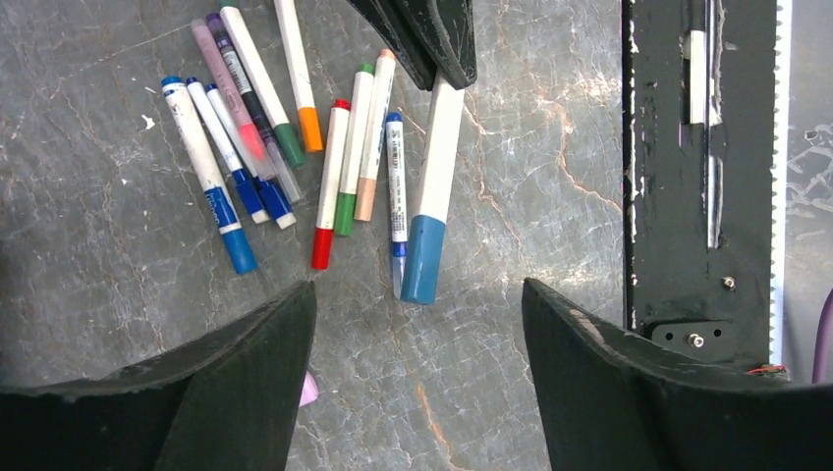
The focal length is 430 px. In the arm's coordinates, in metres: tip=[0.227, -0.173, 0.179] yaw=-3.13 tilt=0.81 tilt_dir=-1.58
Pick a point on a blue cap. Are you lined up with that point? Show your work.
Blue cap: at (426, 226)
Where the gripper would land if lowered straight down: (417, 289)
Gap right in the image ≈ 0.003 m
Gap up in the image ≈ 0.022 m
Image right, in the arm's axes = (cos(yaw), sin(yaw)) = (cos(-3.13), sin(-3.13)) = (-1.000, -0.012)
Image up, in the arm's axes = (-sin(yaw), cos(yaw)) = (0.012, -1.000)
Move = gap right × image right + gap up × image up = 0.003 × (-1.000, -0.012) + 0.022 × (0.012, -1.000) = (-0.003, -0.022) m
New position = tip + move = (0.227, -0.173) + (-0.003, -0.022) = (0.224, -0.195) m
Length of the move = √((-0.003)² + (-0.022)²) = 0.022 m
Lined up (within 0.02 m)? 0.022 ≥ 0.02, so no
